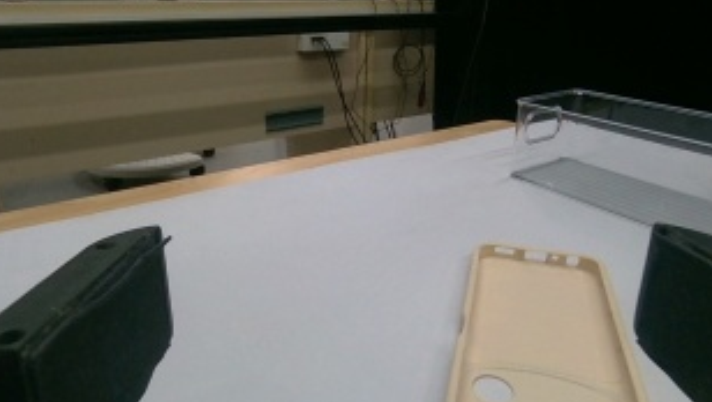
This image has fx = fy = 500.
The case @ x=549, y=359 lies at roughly 9.7 inches from the camera.
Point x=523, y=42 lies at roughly 51.5 inches from the camera.
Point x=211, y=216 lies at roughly 15.5 inches from the camera.
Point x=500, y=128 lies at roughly 27.9 inches from the camera.
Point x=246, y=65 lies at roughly 59.1 inches from the camera.
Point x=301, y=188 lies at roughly 17.8 inches from the camera.
